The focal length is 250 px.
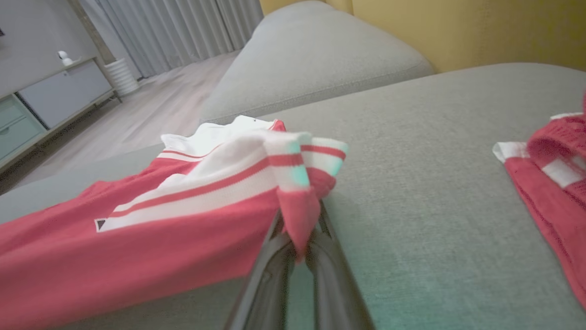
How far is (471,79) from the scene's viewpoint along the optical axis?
0.321 metres

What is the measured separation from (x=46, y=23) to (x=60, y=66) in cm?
41.7

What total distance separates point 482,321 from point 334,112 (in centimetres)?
26.1

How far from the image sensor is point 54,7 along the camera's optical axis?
8.093ft

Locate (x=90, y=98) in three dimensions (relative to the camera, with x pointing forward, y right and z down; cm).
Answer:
(232.7, -188.8, -61.5)

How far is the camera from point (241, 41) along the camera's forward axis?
3331mm

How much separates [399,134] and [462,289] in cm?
15.4

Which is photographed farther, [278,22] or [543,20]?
[278,22]

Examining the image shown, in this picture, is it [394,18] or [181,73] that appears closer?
[394,18]

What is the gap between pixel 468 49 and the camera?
1.506 feet

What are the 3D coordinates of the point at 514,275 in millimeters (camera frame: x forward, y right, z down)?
(121, 118, 59)

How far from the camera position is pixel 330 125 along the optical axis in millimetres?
292

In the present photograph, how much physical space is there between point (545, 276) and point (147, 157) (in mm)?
431

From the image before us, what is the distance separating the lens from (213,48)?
11.121 feet

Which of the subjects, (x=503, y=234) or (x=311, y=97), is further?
(x=311, y=97)

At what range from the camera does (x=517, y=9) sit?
0.390 m

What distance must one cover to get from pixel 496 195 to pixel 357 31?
2.375ft

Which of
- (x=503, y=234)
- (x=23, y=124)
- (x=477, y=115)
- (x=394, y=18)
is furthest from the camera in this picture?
(x=23, y=124)

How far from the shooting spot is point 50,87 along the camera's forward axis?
1951 mm

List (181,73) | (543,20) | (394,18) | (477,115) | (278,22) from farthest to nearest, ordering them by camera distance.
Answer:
(181,73), (278,22), (394,18), (543,20), (477,115)

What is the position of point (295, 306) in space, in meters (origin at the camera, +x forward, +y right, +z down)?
(0.134, 0.002, 0.081)

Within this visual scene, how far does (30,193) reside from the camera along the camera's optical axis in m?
0.405

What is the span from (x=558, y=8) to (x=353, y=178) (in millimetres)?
499
